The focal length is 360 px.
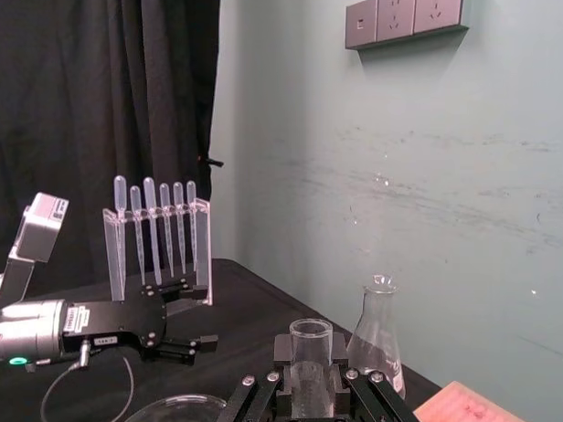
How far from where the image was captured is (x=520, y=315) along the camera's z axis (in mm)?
601

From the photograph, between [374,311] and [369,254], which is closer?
[374,311]

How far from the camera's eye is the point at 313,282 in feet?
3.488

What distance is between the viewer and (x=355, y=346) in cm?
41.5

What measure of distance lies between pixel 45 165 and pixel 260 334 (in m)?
0.878

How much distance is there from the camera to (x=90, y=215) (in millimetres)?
1109

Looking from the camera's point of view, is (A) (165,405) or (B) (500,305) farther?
(B) (500,305)

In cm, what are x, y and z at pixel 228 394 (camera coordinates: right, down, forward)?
(-6.5, 22.8, 44.1)

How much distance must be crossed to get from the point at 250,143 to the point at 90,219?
0.562m

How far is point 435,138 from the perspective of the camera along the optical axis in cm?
69.2

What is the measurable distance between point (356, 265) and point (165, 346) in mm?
623

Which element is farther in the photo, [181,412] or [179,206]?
[179,206]

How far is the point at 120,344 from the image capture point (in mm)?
371

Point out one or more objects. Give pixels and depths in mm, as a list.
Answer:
- test tube [311,341]: 147 mm

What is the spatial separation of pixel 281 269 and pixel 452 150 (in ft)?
2.264

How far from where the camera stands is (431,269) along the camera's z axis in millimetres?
733

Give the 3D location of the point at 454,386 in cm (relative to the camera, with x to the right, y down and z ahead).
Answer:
(18.5, 18.8, 37.3)

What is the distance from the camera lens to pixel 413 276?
77.2 centimetres
